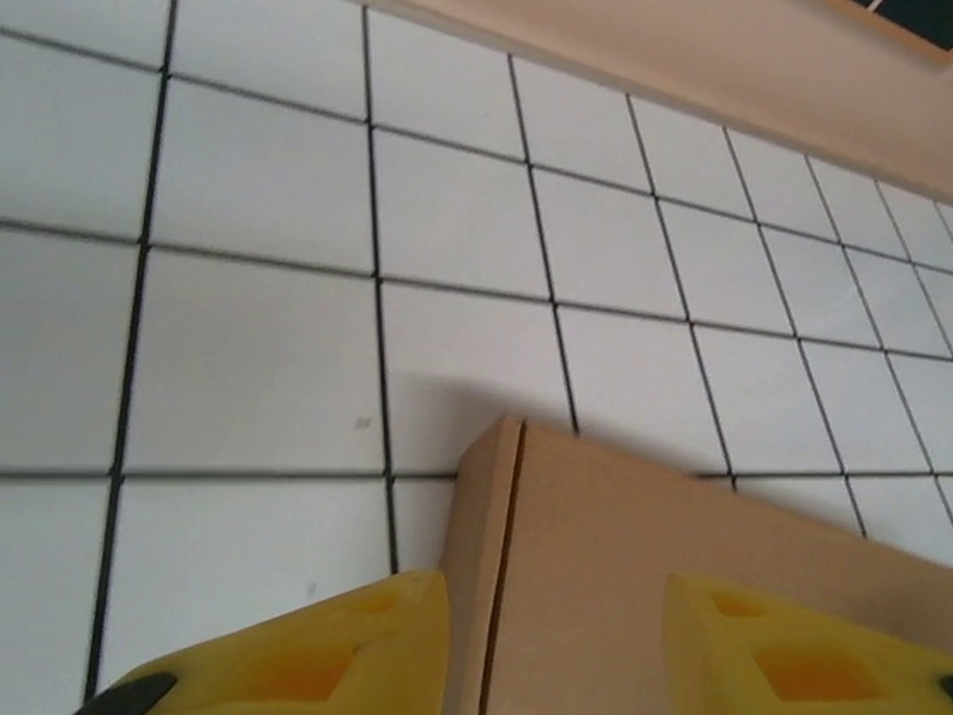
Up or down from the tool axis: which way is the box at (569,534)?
Down

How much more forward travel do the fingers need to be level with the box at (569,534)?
About 134 mm

